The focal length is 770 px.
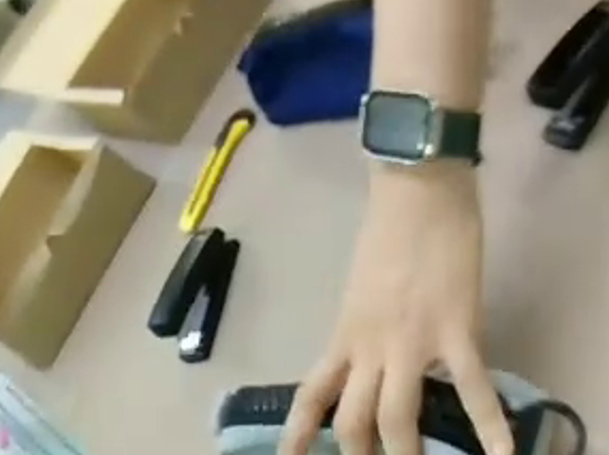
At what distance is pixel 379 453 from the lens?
0.400 m

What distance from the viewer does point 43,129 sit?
1182 mm

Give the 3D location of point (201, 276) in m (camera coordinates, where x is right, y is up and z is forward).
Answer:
(-0.087, -0.041, 0.658)

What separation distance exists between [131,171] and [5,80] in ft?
1.208

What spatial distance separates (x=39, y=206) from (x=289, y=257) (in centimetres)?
44.9

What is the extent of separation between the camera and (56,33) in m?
1.054

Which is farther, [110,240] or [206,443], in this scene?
[110,240]

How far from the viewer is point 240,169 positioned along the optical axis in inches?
30.45

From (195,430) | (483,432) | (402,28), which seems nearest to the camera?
(483,432)

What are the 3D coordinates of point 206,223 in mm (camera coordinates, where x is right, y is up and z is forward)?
(-95, 5, 759)

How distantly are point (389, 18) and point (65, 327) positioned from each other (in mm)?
537

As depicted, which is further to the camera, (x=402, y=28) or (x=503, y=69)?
(x=503, y=69)

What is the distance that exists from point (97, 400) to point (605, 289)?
0.480 metres

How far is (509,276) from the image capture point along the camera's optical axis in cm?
51.2

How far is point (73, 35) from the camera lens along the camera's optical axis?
102.6 centimetres

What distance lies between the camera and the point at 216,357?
64.4 cm

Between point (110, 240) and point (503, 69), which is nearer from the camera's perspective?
point (503, 69)

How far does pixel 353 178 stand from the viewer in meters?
0.660

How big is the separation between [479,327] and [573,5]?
0.349 m

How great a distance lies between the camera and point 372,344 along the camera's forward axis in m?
0.397

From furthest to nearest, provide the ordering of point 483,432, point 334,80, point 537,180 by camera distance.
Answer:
point 334,80, point 537,180, point 483,432

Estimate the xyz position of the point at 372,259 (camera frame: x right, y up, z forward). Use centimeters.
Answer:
(3.6, -1.6, 41.2)

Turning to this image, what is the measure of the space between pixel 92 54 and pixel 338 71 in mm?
442
